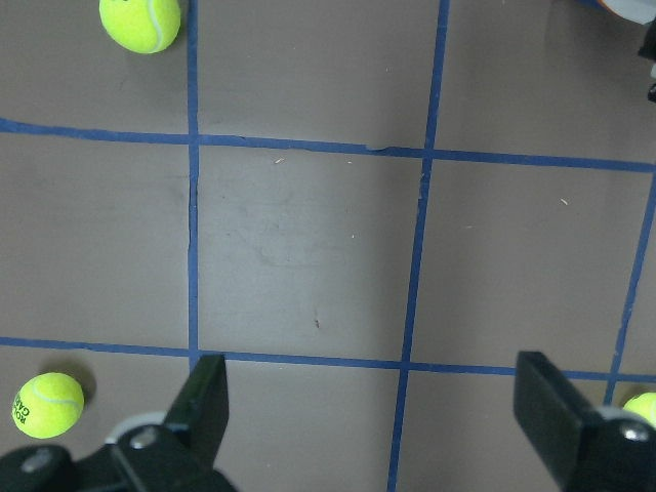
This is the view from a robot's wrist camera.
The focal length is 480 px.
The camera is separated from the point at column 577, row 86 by 47.5 cm.
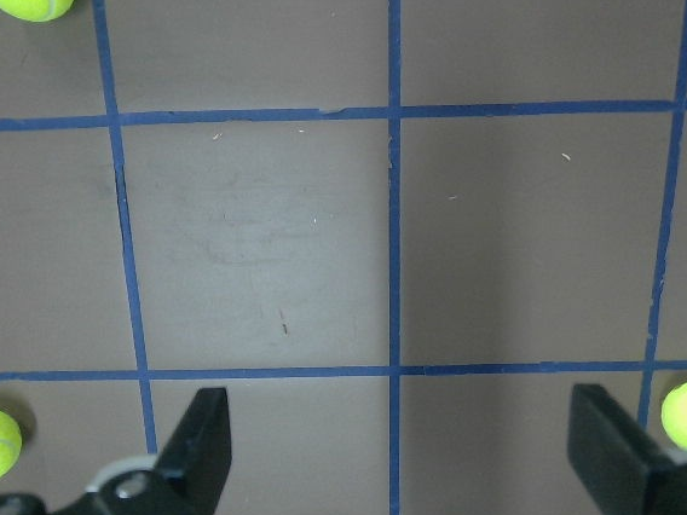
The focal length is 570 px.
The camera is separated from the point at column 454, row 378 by 53.5 cm.
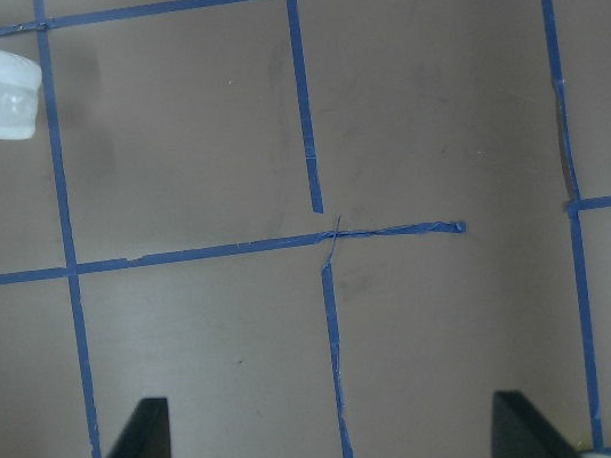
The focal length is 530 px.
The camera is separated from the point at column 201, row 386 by 51.8 cm.
